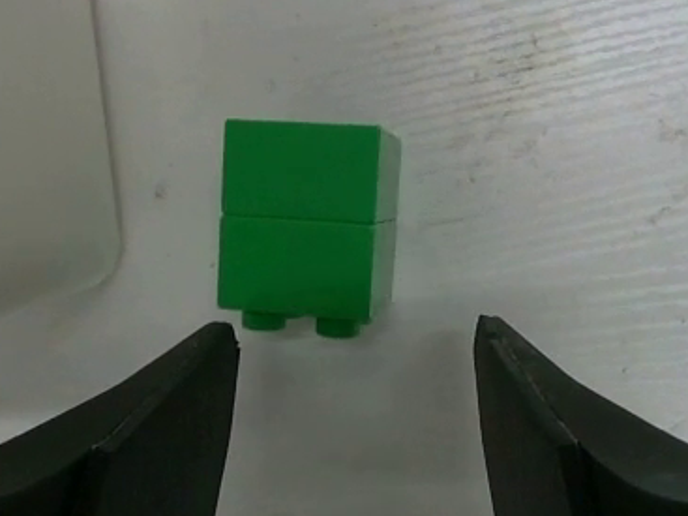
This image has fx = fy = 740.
How far does the surface at x=662, y=312 lie from the point of view of this shot (meters)? Number only.
Answer:
0.16
Under 0.3m from the camera, the surface at x=14, y=329?
Answer:
yes
How much more distant than the surface at x=179, y=453 is the surface at x=225, y=430 (meters)? Number only.
Answer:
0.03
Checking: how far is the surface at x=662, y=312 from the surface at x=14, y=329 (meters)? Number only.
Answer:
0.16
